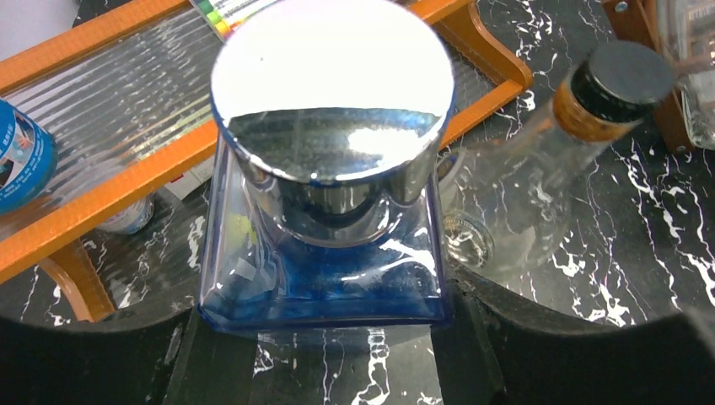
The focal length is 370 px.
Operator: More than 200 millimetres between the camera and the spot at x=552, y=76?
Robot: Yes
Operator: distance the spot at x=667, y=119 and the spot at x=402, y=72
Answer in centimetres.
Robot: Approx. 42 centimetres
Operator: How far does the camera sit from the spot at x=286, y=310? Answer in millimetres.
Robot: Approx. 83 millimetres
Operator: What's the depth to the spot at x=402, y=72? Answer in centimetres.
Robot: Approx. 6 centimetres
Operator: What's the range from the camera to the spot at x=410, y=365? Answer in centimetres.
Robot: Approx. 32 centimetres
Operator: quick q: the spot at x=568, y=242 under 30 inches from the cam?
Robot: Yes
